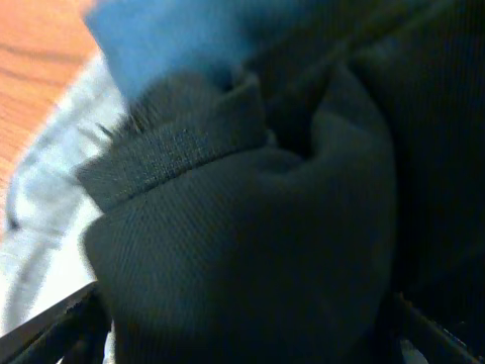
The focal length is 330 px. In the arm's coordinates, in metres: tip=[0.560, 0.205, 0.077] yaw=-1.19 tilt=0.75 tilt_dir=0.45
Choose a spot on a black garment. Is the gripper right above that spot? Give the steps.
Black garment: at (251, 211)
Going straight down, the gripper lands at: (239, 298)
Gap right in the picture ≈ 0.004 m
Gap up in the picture ≈ 0.019 m
Picture right, in the arm's axes = (cos(yaw), sin(yaw)) = (cos(-1.19), sin(-1.19)) = (0.372, -0.928)
Picture up, in the arm's axes = (-sin(yaw), cos(yaw)) = (0.928, 0.372)
Move = gap right × picture right + gap up × picture up = 0.004 × (0.372, -0.928) + 0.019 × (0.928, 0.372) = (0.019, 0.003) m
Goal = tip + move = (0.560, 0.205) + (0.019, 0.003) = (0.579, 0.208) m
Length of the move = √(0.019² + 0.003²) = 0.019 m
Lined up (within 0.02 m)? 0.019 < 0.02, so yes
